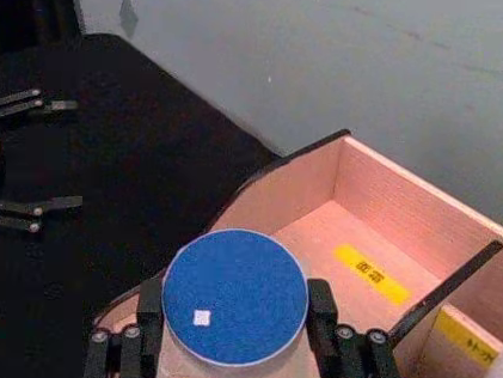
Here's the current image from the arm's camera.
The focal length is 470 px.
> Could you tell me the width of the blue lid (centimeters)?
4.6 cm.
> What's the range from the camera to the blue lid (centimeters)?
14.9 cm.
